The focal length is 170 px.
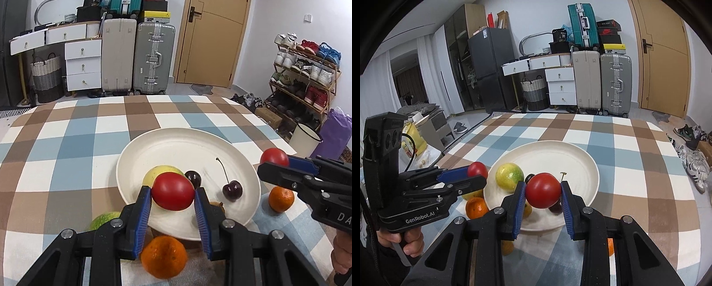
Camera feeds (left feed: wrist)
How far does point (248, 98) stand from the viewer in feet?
5.859

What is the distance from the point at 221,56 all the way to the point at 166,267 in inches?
96.04

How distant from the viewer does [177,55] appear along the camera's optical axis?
1906 mm

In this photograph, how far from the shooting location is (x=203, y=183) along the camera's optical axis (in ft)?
0.754

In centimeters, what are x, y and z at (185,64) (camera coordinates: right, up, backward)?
(12.9, 102.3, -201.5)

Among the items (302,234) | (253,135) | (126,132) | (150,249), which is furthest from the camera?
(253,135)

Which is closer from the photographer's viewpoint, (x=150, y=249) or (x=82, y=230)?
(x=150, y=249)

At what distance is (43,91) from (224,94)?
2.157 metres

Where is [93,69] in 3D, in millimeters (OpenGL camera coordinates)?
(-741, 679, -1288)

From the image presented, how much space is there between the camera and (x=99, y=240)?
0.062 m

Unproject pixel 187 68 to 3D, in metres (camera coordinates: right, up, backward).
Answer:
(0.159, 0.985, -2.063)

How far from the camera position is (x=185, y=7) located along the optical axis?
150.6 cm

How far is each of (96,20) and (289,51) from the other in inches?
71.29

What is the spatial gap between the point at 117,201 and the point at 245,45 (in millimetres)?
2588

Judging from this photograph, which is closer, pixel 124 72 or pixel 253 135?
pixel 253 135

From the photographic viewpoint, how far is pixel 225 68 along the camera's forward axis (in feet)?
7.203

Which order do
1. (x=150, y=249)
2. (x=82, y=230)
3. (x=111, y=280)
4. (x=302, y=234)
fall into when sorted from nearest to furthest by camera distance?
(x=111, y=280)
(x=150, y=249)
(x=82, y=230)
(x=302, y=234)

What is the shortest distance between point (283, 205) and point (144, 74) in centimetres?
152.3

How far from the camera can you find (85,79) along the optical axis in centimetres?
131.6

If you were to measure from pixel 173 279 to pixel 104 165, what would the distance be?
0.181 m

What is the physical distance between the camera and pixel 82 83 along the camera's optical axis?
52.14 inches

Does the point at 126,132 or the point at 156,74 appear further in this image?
the point at 156,74

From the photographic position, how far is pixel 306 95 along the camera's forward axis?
1.072 metres
